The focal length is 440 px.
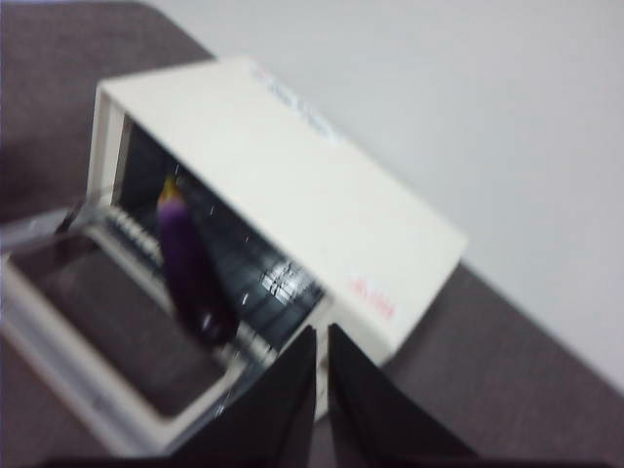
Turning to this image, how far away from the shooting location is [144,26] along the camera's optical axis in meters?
0.87

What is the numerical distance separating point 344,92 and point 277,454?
2.544ft

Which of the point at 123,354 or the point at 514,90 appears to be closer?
the point at 123,354

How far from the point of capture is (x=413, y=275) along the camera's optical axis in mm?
411

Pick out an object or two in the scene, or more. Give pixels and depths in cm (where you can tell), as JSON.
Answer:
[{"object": "eggplant", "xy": [190, 267]}, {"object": "oven", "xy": [293, 167], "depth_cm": 44.4}]

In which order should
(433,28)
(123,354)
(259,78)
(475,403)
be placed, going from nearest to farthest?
1. (123,354)
2. (259,78)
3. (475,403)
4. (433,28)

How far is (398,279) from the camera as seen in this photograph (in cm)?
39.7

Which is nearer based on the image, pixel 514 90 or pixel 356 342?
pixel 356 342

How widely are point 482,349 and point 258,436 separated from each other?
0.68m

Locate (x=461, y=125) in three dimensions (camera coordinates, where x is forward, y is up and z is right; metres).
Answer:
(0.696, 0.170, 0.224)

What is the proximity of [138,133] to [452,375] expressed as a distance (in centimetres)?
51.1

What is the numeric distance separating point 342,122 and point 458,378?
0.48 meters

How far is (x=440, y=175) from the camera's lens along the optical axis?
752mm

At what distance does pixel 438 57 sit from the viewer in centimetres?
67.4

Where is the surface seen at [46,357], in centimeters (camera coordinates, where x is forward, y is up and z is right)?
(42.2, -11.9, -26.1)

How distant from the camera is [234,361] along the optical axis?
1.635 feet

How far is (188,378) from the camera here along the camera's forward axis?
46.5 centimetres

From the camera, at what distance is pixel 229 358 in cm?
49.8
